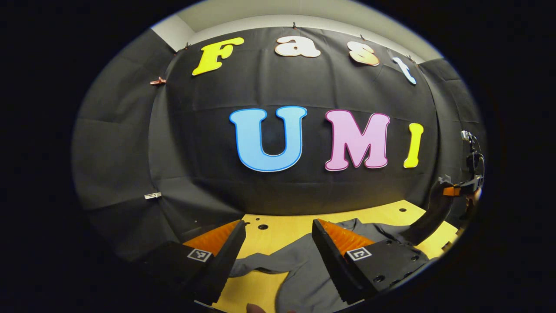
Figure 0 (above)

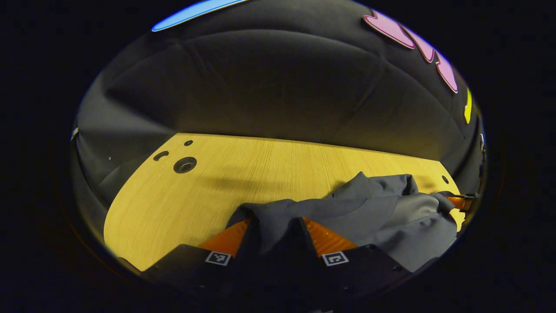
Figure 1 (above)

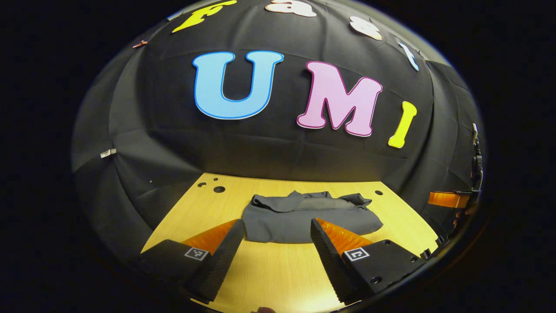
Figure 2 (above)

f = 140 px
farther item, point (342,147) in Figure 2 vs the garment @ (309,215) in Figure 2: point (342,147) in Figure 2
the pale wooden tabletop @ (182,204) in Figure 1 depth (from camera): 170 mm
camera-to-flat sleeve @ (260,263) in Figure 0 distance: 353 mm
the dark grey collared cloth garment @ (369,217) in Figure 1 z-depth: 149 mm
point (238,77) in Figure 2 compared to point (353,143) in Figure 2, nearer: point (238,77) in Figure 2
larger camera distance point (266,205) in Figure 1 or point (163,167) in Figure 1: point (163,167) in Figure 1
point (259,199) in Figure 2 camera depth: 493 mm
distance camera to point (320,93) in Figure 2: 440 mm
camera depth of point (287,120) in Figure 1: 255 mm
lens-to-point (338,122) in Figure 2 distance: 506 mm
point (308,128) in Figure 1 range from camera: 271 mm
